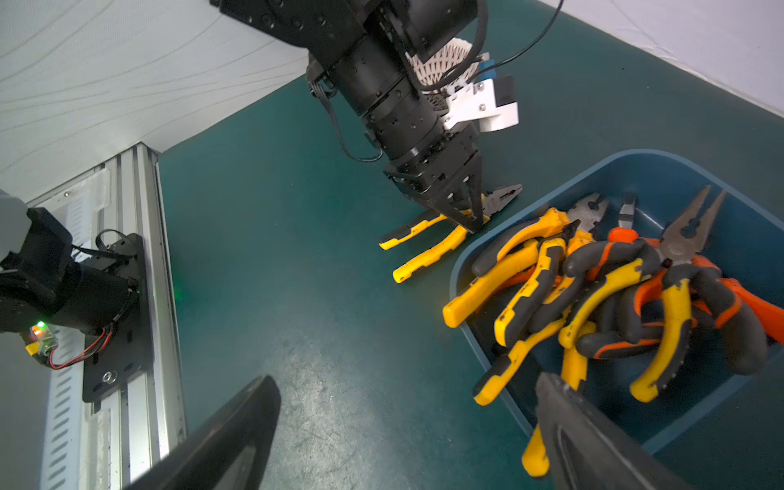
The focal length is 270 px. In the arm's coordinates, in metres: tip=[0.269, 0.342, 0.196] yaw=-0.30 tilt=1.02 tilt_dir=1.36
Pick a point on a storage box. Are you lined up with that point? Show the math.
Storage box: at (636, 169)
Going straight down, the gripper lands at: (429, 410)
Error right in the image ≈ 0.205 m
Error up in the image ≈ 0.183 m
Image right, in the arm's axes = (cos(yaw), sin(yaw)) = (cos(-0.30), sin(-0.30)) = (0.955, -0.296)
Image up, in the arm's axes = (-sin(yaw), cos(yaw)) = (0.296, 0.955)
Move = error right × image right + error up × image up = 0.205 × (0.955, -0.296) + 0.183 × (0.296, 0.955) = (0.250, 0.114) m
Goal = tip + move = (0.269, 0.342) + (0.250, 0.114) = (0.519, 0.456) m
Length of the move = √(0.250² + 0.114²) = 0.275 m
Lined up (within 0.02 m)? 0.275 ≥ 0.02, so no
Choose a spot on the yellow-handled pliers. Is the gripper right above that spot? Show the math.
Yellow-handled pliers: at (425, 250)
Going straight down, the gripper lands at: (429, 410)
Error right in the image ≈ 0.002 m
Error up in the image ≈ 0.151 m
Image right, in the arm's axes = (cos(yaw), sin(yaw)) = (cos(-0.30), sin(-0.30)) = (0.955, -0.296)
Image up, in the arm's axes = (-sin(yaw), cos(yaw)) = (0.296, 0.955)
Move = error right × image right + error up × image up = 0.002 × (0.955, -0.296) + 0.151 × (0.296, 0.955) = (0.047, 0.144) m
Goal = tip + move = (0.269, 0.342) + (0.047, 0.144) = (0.316, 0.486) m
Length of the move = √(0.047² + 0.144²) = 0.151 m
Lined up (within 0.02 m)? 0.151 ≥ 0.02, so no
